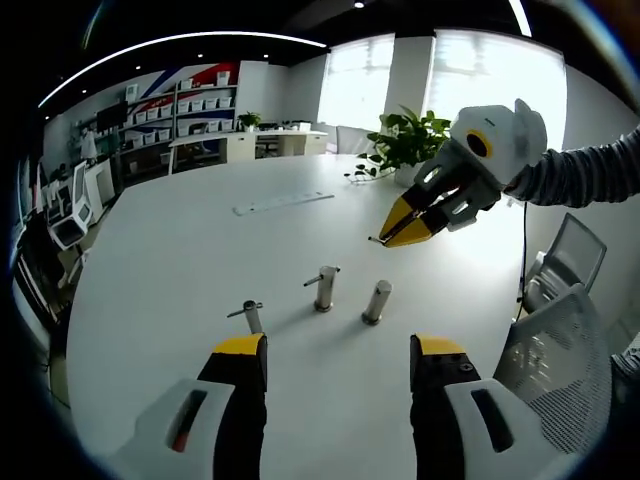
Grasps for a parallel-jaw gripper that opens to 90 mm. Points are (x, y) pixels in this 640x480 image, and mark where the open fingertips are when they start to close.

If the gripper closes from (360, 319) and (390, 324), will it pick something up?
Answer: No

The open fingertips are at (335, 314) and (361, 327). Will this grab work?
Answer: No

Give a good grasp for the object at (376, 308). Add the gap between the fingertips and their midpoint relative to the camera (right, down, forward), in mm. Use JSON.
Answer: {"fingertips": [[357, 297], [397, 307]], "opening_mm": 54, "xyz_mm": [55, 72, 255]}

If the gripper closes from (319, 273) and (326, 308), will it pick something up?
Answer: Yes

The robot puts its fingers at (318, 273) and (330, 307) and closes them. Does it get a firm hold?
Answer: Yes

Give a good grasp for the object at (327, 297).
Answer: [[294, 295], [346, 286]]

